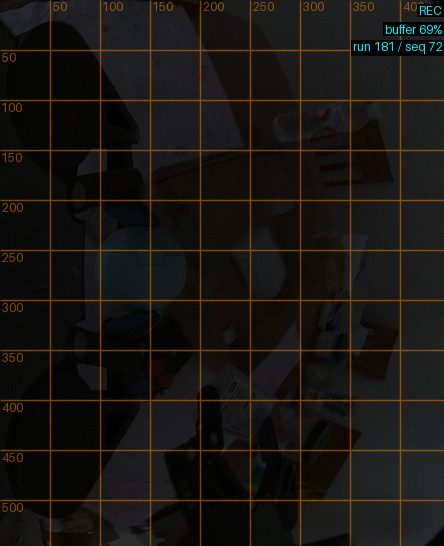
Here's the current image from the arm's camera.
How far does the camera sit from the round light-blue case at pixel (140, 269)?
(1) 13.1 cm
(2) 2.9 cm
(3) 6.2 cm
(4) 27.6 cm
(1)
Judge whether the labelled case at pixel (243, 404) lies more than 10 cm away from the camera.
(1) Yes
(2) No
(1)
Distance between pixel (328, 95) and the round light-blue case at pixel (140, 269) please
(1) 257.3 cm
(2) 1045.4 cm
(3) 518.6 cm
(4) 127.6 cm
(4)
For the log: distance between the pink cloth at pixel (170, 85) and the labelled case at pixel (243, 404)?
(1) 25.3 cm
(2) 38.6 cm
(2)
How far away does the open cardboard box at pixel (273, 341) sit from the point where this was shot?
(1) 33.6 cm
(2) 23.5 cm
(1)
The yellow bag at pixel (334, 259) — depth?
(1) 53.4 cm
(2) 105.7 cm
(1)
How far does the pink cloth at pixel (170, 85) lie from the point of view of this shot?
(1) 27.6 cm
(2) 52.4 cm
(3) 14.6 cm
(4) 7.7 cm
(1)
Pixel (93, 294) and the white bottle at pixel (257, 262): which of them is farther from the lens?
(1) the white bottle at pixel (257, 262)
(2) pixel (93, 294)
(1)
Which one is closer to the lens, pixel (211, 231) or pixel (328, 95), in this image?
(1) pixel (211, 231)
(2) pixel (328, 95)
(1)
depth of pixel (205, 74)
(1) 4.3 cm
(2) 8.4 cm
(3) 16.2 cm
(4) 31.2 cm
(4)
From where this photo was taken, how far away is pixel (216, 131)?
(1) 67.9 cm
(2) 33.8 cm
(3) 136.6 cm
(2)
